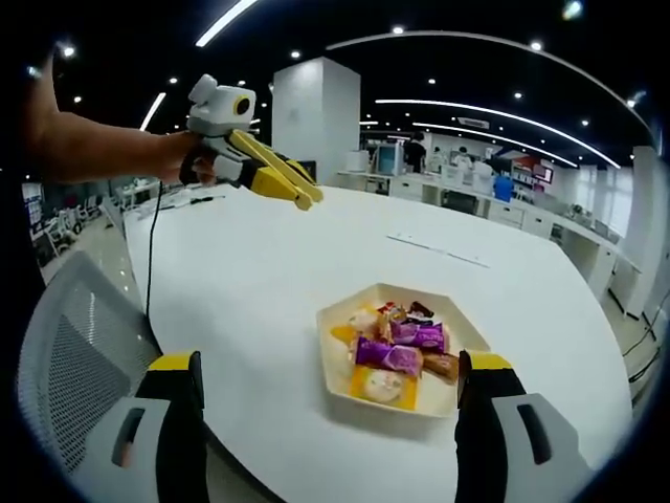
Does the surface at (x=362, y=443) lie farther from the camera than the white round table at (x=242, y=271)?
no

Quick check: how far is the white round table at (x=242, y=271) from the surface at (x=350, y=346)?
I get 27.3 cm.

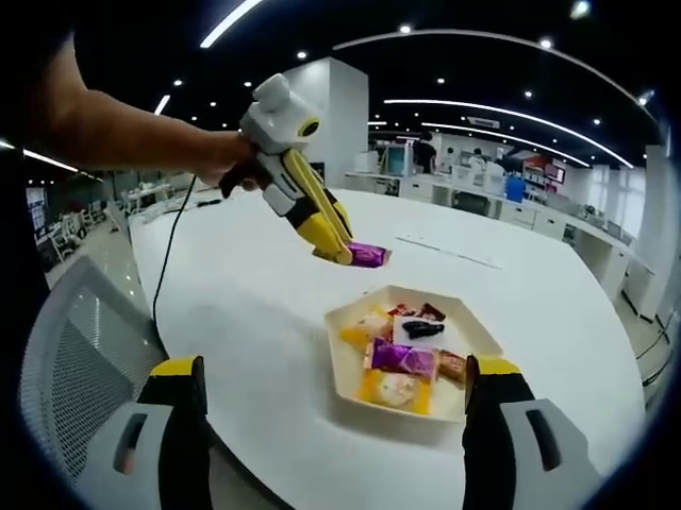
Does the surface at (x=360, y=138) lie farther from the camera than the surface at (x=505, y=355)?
yes

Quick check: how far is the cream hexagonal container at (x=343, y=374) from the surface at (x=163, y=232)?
I get 88.1 cm.

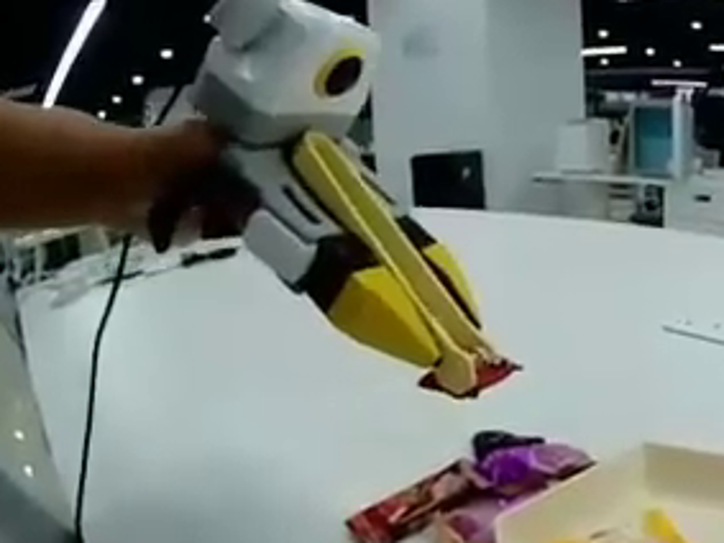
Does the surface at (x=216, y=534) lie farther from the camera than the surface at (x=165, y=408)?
no

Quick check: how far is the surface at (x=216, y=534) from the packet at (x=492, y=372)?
I get 21.4 cm.

